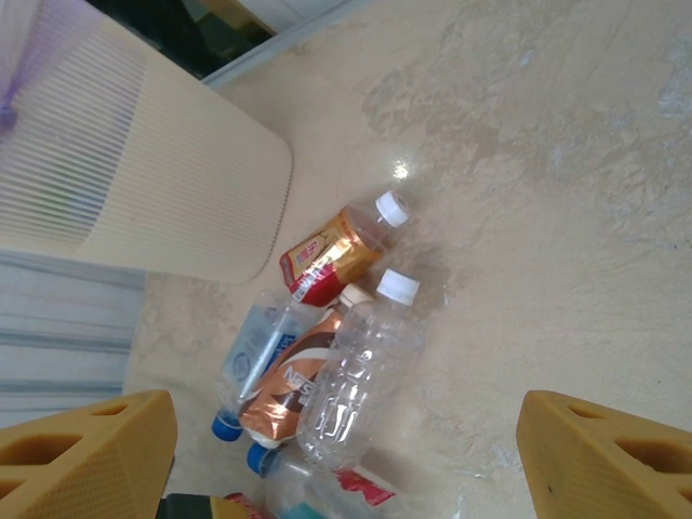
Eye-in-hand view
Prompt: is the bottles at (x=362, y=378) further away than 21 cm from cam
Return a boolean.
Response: true

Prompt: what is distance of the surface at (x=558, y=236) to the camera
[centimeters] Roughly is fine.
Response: Somewhere near 31 cm.

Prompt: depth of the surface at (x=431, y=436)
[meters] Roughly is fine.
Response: Around 0.34 m.

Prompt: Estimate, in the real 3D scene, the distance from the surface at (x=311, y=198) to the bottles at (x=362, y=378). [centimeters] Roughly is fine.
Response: Looks like 24 cm.

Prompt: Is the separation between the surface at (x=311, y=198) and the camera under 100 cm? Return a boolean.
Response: true

